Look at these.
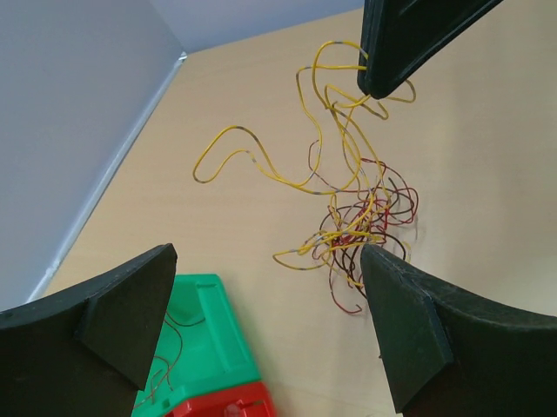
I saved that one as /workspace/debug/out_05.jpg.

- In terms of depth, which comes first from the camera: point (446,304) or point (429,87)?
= point (446,304)
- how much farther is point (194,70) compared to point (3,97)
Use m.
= 0.219
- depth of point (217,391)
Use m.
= 0.257
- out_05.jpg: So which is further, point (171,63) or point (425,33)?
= point (171,63)
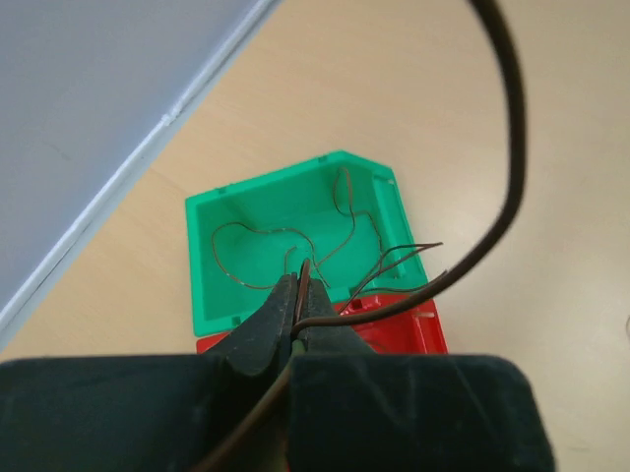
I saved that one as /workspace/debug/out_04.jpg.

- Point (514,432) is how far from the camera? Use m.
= 0.030
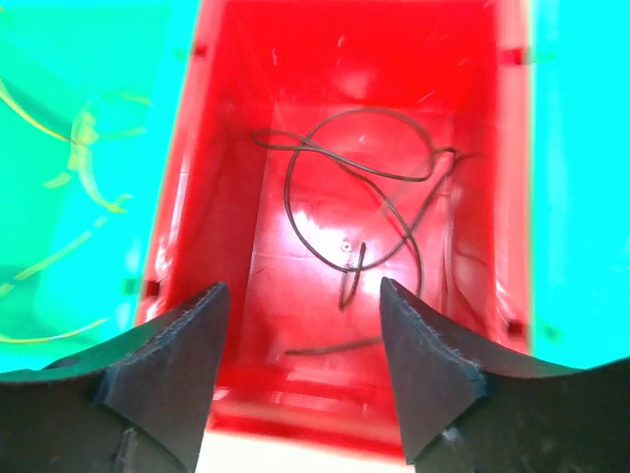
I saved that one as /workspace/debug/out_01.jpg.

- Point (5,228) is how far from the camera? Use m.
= 0.237
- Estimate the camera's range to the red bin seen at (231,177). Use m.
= 0.174
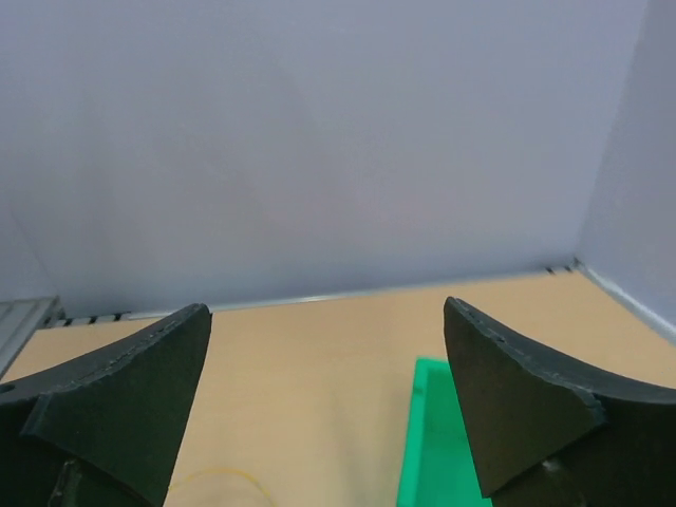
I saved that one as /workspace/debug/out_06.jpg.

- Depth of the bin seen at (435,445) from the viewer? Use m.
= 0.339
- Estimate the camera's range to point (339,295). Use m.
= 0.568
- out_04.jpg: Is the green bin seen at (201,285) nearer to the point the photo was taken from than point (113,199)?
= yes
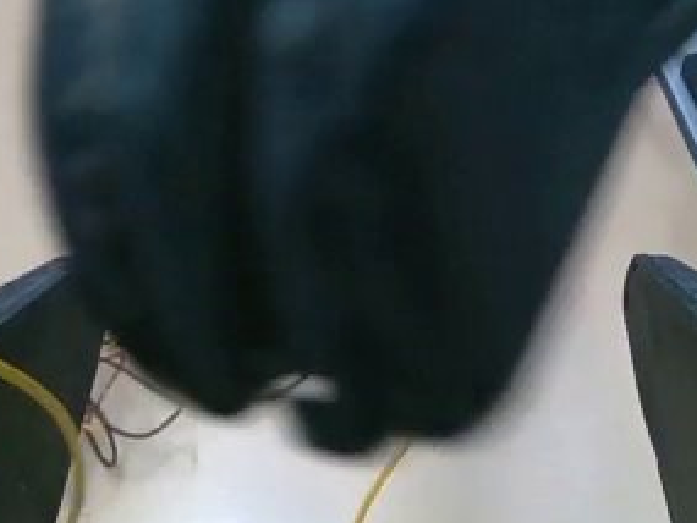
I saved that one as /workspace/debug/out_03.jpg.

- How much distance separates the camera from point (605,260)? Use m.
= 0.469
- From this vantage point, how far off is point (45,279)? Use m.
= 0.135
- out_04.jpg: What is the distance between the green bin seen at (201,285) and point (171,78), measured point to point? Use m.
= 0.299
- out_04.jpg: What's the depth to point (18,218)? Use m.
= 0.398
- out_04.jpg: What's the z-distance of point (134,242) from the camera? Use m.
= 0.421
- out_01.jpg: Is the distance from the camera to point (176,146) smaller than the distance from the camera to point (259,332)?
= yes
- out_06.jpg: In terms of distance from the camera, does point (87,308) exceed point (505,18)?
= yes
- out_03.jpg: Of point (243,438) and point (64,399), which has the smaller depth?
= point (64,399)
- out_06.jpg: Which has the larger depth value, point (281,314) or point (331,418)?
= point (281,314)
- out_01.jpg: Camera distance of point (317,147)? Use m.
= 0.214
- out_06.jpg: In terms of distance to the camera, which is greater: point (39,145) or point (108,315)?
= point (108,315)
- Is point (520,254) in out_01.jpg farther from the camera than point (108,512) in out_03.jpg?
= no
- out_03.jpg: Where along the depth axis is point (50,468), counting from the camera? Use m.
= 0.135
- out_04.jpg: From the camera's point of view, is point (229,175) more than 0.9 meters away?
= no
